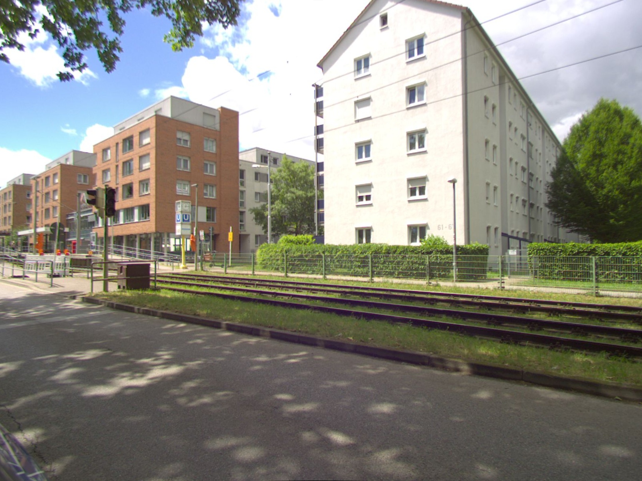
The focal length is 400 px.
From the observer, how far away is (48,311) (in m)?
9.03

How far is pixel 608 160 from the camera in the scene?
30.8m

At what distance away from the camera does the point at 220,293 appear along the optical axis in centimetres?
1344

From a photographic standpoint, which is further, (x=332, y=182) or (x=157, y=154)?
(x=157, y=154)

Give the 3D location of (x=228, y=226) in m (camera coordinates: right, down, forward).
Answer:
(-11.64, -1.75, 50.17)

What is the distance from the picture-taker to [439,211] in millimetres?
22897

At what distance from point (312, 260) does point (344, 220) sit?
6.99 meters

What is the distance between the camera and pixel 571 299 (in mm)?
10719

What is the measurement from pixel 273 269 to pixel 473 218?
1191cm

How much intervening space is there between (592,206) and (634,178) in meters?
3.16

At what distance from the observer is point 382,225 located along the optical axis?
82.4ft

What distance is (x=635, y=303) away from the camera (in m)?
9.93

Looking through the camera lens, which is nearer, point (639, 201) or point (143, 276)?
point (143, 276)

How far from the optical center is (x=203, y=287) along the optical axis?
49.4ft

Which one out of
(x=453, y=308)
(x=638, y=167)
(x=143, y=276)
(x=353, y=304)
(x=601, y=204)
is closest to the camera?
(x=453, y=308)

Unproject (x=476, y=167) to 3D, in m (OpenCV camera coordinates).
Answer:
(9.35, -4.27, 24.05)

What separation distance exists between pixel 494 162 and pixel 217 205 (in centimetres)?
3316

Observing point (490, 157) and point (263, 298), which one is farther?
point (490, 157)

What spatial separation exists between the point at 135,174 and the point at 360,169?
31.8 metres

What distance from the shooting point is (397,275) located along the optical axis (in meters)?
17.3

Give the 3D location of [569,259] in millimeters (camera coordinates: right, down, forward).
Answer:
(9884, 743, 15926)

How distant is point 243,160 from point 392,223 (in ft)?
127

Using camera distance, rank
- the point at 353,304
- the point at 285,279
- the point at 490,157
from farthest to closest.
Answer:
the point at 490,157 > the point at 285,279 > the point at 353,304
